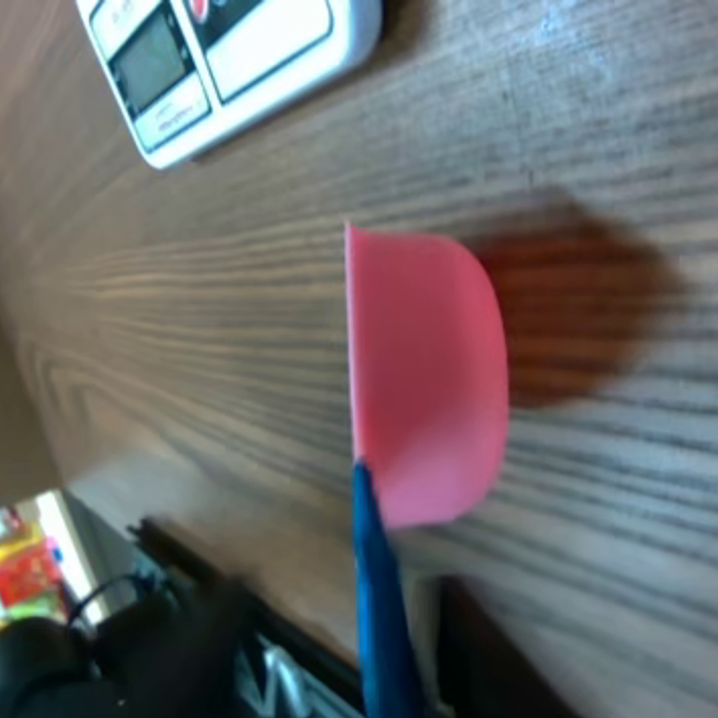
Question: Point the gripper at the small pink scoop: going by the camera picture, up or down? Answer in a sentence.
Answer: The gripper should go up.

Question: How much left-right adjustment before the fingers are lined up with the small pink scoop, in millimeters? Tell me briefly.
Answer: Roughly 15 mm right for the small pink scoop.

